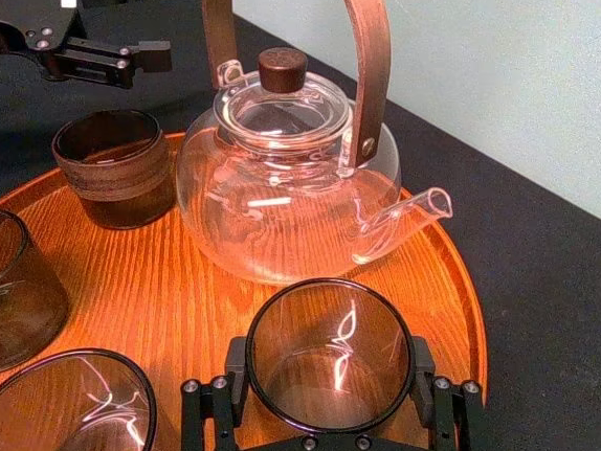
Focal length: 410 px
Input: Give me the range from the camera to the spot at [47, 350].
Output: ~9.1 inches.
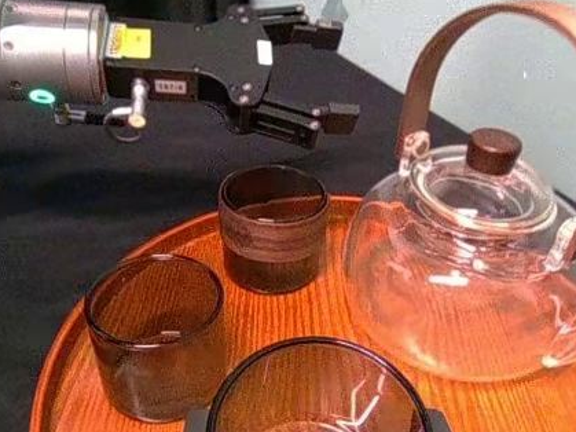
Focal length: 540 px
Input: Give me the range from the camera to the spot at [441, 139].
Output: ~22.5 inches.
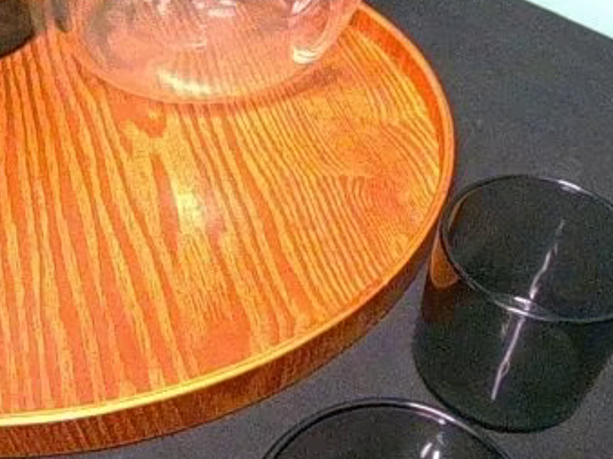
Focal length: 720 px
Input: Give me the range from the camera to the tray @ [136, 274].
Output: ~10.8 inches.
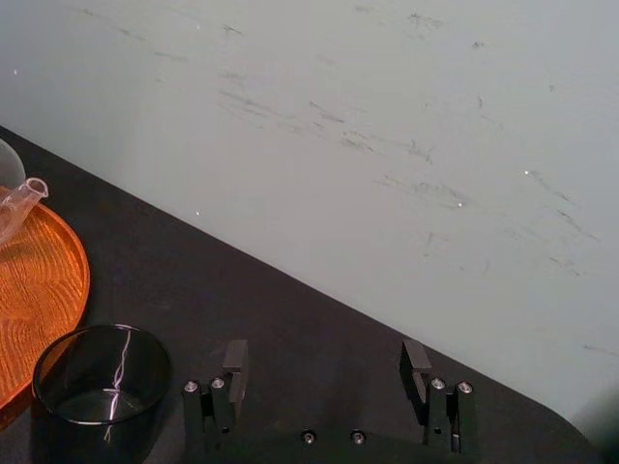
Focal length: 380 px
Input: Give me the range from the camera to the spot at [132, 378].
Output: ~9.7 inches.
